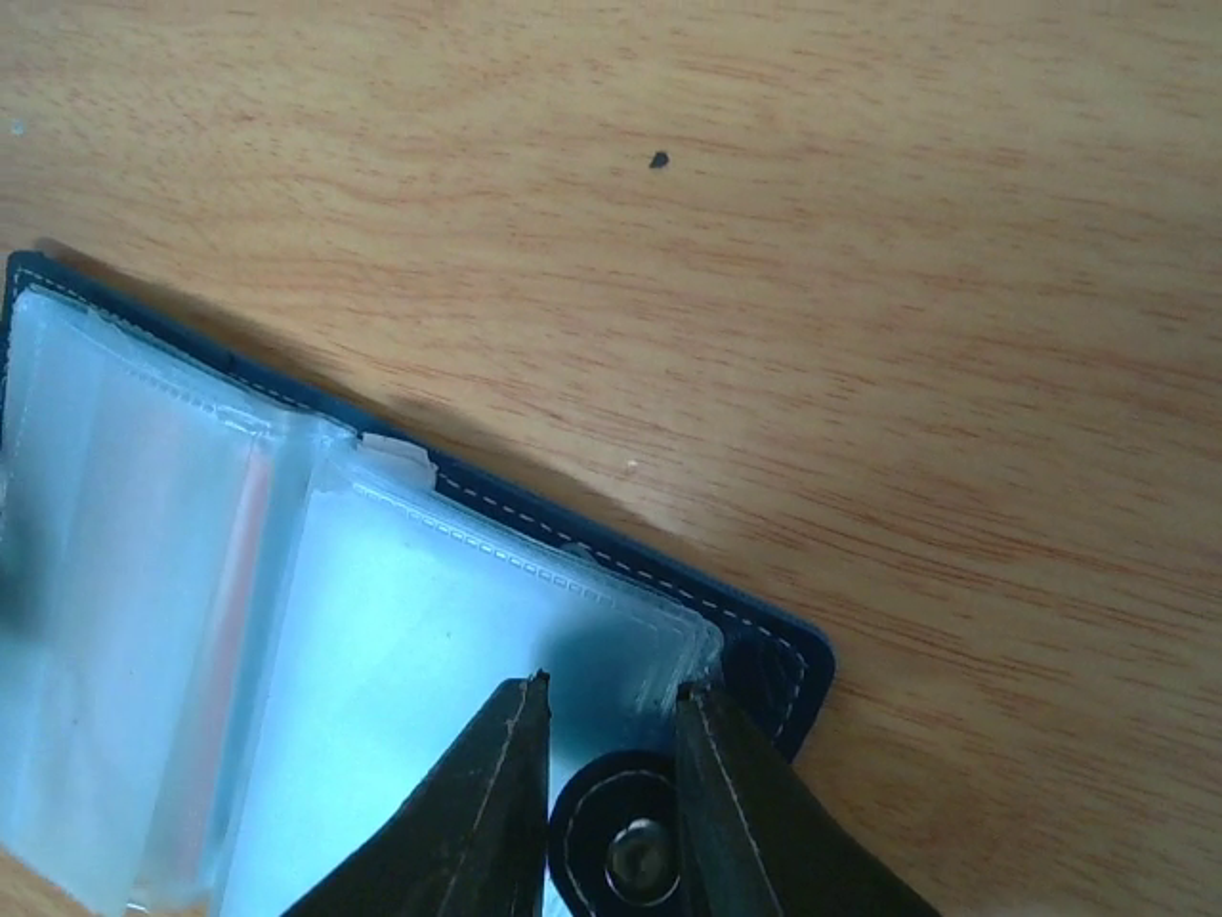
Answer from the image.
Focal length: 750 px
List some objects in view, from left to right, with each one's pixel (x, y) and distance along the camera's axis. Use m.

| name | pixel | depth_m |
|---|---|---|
| blue wallet | [245, 612] | 0.119 |
| black round object | [613, 830] | 0.092 |

